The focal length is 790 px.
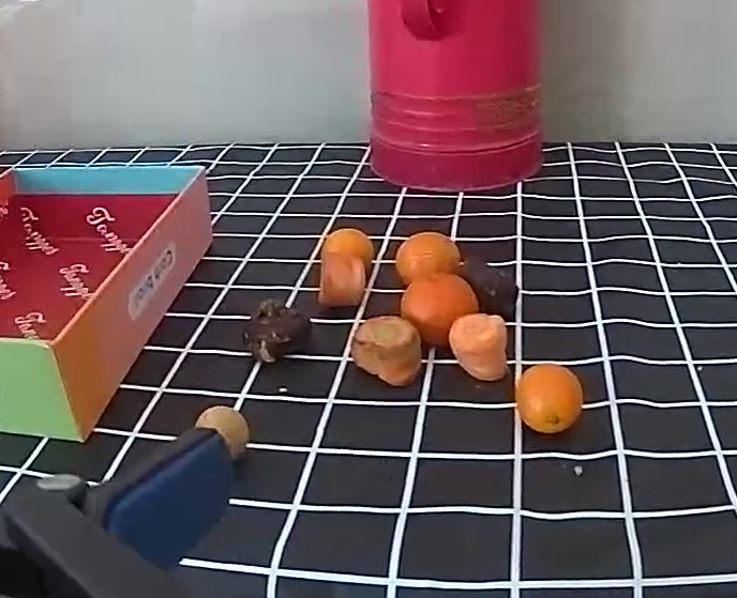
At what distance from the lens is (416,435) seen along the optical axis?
364mm

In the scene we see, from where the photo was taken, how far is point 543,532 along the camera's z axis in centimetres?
30.2

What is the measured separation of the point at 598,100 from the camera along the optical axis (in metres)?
0.721

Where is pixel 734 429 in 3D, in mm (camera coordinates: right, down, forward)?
(168, 63, 342)

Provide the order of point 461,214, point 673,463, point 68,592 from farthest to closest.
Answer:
point 461,214, point 673,463, point 68,592

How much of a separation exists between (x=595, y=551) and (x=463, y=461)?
76mm

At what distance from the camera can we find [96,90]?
2.617 ft

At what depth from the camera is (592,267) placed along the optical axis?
1.631 ft

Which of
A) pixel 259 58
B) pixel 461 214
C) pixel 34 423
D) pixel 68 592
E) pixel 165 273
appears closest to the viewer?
pixel 68 592

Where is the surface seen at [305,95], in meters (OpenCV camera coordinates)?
(-0.064, -0.198, 0.767)

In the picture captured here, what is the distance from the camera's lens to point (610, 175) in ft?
2.092

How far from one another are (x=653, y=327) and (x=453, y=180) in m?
0.248

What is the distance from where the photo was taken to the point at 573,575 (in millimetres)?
279

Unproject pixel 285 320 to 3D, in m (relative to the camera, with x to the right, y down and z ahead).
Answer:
(-0.044, 0.011, 0.424)

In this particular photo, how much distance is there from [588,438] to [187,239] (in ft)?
0.956

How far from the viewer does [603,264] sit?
500mm

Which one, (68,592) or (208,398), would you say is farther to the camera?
(208,398)

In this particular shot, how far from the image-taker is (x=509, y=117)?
0.617 m

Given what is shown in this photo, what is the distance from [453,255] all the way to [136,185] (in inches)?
9.71

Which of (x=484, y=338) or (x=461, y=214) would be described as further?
(x=461, y=214)

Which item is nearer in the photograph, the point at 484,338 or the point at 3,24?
the point at 484,338

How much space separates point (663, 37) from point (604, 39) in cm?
5.7

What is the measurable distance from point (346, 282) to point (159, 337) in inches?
4.53
